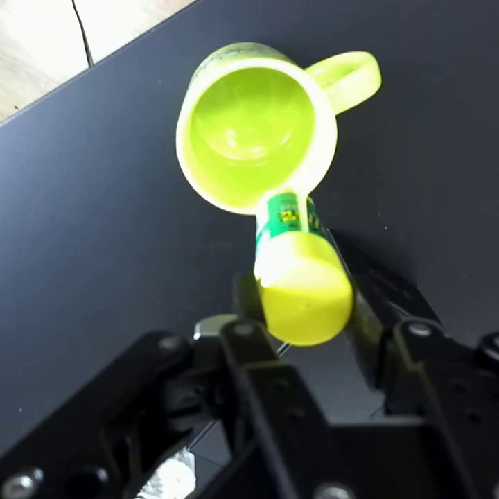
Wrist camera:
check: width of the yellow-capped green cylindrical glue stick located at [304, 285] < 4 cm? Yes.
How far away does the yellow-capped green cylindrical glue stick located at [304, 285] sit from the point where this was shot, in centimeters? The camera is separated from the yellow-capped green cylindrical glue stick located at [304, 285] by 15.6 cm.
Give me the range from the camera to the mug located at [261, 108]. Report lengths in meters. Looking through the camera, the mug located at [261, 108] is about 0.340 m away.
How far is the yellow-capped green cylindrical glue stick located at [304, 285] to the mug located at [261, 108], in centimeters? The yellow-capped green cylindrical glue stick located at [304, 285] and the mug located at [261, 108] sit about 21.3 cm from each other.
